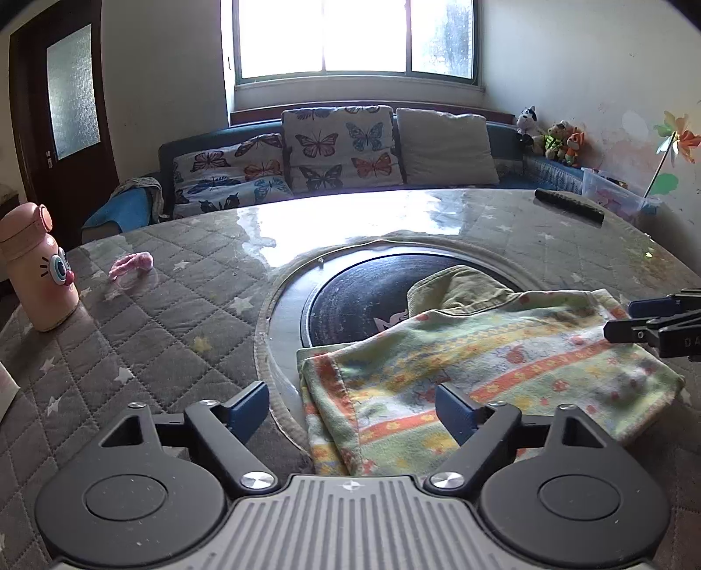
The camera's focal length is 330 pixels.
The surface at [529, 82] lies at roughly 174.8 cm from the camera.
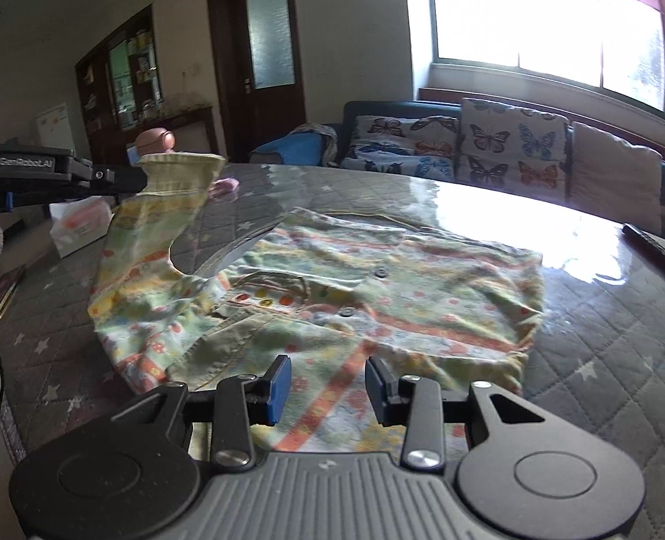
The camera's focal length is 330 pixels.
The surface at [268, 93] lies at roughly 243.9 cm from the camera.
